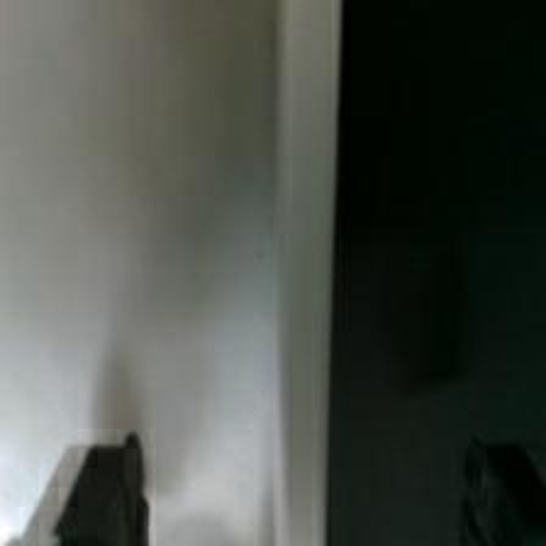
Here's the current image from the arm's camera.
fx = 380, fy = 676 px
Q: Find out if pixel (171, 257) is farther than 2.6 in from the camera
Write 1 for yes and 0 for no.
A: 1
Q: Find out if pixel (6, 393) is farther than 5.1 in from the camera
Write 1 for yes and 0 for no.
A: 0
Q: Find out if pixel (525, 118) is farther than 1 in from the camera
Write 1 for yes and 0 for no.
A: 1
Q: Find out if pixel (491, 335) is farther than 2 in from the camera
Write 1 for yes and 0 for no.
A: 1
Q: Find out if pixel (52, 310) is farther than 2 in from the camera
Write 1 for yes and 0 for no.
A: 1
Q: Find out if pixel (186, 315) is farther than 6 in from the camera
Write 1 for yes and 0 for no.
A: 0
